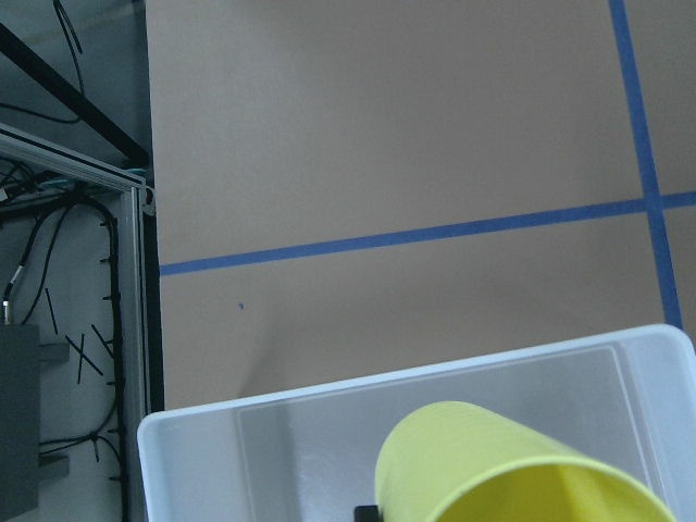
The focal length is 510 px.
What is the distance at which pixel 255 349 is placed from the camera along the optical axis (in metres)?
0.417

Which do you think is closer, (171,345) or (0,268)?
(171,345)

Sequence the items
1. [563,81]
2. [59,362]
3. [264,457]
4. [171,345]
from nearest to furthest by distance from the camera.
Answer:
[563,81] → [264,457] → [171,345] → [59,362]

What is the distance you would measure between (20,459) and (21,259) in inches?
21.43

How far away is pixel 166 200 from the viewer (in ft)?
1.483

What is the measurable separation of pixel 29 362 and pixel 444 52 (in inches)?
48.64

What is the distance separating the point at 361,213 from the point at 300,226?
52 millimetres

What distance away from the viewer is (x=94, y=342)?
4.284 feet

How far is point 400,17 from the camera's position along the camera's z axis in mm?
410

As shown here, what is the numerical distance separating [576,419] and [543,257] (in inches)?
4.48

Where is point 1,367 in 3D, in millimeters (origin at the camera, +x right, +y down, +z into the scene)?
(-779, 231, 1130)

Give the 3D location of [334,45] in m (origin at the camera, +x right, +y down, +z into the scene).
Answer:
(-0.012, -0.183, 0.424)

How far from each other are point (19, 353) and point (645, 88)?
1.326 meters

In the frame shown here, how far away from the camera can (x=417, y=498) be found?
14.2 cm

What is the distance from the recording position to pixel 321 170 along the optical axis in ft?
1.366

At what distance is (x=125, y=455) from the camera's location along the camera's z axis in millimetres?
1246

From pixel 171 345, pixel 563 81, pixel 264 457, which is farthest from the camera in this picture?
pixel 171 345

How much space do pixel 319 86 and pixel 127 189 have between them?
1047 mm

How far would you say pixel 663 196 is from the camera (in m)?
0.346

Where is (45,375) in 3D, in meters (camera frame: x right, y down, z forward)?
(-0.803, 0.296, 1.335)

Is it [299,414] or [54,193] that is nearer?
[299,414]

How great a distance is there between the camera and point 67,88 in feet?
3.969
